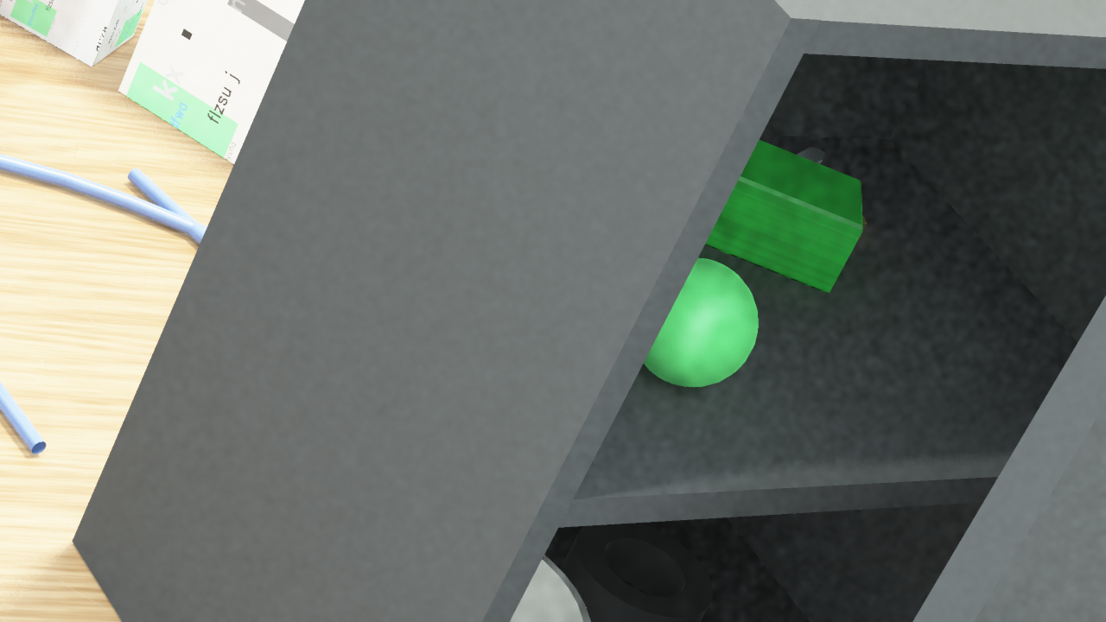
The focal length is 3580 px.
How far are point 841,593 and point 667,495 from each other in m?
0.294

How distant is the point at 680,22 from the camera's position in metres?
0.975

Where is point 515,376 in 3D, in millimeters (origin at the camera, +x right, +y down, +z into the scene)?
(-11, 19, 1032)

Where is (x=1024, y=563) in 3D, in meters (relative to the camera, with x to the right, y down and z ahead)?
(0.125, 0.067, 0.947)

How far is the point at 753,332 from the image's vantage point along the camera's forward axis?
1.092m

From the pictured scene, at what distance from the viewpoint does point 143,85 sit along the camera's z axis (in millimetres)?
1477

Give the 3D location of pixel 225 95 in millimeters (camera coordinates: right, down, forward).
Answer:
(-134, -88, 1462)

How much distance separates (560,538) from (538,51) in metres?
0.341

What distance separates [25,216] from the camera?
1378 mm

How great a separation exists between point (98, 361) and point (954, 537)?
1.050 feet

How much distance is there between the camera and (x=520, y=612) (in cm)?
124.4

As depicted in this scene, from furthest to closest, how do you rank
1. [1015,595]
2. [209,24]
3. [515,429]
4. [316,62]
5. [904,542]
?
[209,24] → [904,542] → [316,62] → [515,429] → [1015,595]

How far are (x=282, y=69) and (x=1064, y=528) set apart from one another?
30.5 cm

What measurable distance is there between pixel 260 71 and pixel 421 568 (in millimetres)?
429

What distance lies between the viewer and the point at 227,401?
45.19 inches

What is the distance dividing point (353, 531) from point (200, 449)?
0.288 feet

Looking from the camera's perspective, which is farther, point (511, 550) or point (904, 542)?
point (904, 542)

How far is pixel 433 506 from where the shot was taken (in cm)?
106.3

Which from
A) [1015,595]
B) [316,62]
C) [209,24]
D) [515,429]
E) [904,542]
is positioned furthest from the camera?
[209,24]

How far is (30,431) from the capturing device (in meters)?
1.254

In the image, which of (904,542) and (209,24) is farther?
(209,24)

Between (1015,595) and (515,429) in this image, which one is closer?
(1015,595)

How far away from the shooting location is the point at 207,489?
1157 mm
